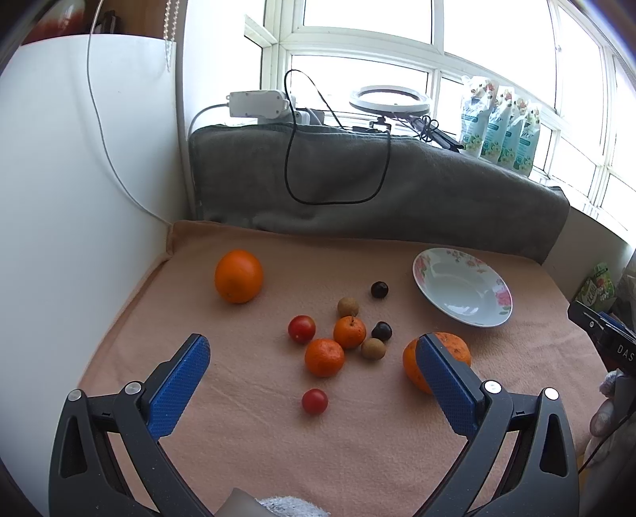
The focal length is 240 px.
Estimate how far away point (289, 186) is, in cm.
38.0
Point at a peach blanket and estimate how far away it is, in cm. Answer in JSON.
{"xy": [318, 446], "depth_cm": 17.3}
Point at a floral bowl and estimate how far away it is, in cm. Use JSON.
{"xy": [493, 314], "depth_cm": 28.2}
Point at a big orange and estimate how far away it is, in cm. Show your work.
Location: (239, 275)
Edge pixels: (238, 249), (238, 304)
Size in pixels = 304 - 249 = 55 px
True size ≈ 7.3 cm
Distance from the camera = focal length × true size / size in pixels = 240 × 7.3 / 55 = 31.9 cm
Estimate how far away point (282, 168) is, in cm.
36.8
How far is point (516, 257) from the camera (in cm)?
42.3
